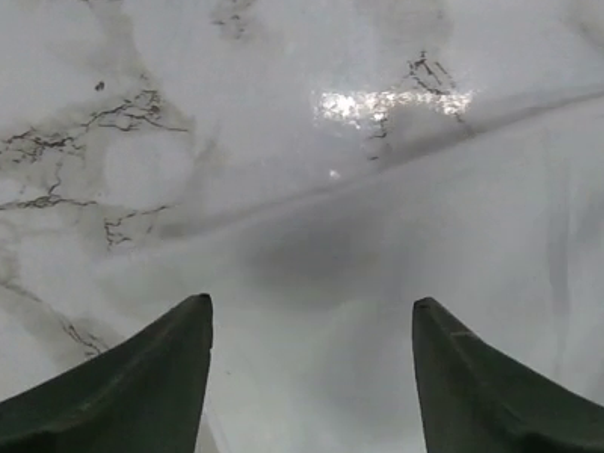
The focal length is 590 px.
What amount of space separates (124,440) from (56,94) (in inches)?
5.88

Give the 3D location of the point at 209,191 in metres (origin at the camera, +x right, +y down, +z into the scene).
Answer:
(-0.030, -0.011, 0.195)

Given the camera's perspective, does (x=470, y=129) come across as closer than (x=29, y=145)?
Yes

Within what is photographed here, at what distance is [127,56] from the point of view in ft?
0.631

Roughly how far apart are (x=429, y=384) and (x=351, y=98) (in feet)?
0.288

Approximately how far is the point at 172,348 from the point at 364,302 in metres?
0.085

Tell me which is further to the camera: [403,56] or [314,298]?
[314,298]

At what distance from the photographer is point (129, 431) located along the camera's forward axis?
92 mm

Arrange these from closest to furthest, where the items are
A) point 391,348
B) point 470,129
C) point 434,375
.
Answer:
point 434,375 < point 470,129 < point 391,348

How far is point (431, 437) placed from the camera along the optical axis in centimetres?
12.0

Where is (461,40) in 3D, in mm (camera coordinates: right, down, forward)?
(43, -51, 158)

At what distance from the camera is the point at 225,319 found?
0.673ft

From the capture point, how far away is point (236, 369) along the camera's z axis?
0.686 ft

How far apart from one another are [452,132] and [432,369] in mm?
74

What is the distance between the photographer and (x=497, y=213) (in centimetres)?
16.5

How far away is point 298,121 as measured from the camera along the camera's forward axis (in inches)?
7.05

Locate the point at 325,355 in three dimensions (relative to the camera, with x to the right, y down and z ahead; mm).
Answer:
(8, 43, 196)

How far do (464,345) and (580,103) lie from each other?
0.084 metres

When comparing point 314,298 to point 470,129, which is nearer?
point 470,129

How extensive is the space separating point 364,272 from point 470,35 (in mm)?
76

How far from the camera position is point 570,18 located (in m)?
0.149

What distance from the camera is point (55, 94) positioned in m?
0.205

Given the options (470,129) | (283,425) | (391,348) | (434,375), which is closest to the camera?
(434,375)
